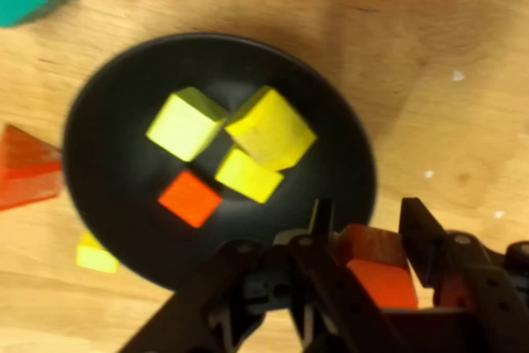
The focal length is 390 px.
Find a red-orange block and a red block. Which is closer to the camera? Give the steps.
Red-orange block: pixel (190, 199), depth ~ 26.6 cm
Red block: pixel (385, 284), depth ~ 13.7 cm
Depths: 13.7 < 26.6
Closer: red block
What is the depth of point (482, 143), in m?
0.27
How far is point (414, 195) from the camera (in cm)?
29.6
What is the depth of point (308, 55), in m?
0.24
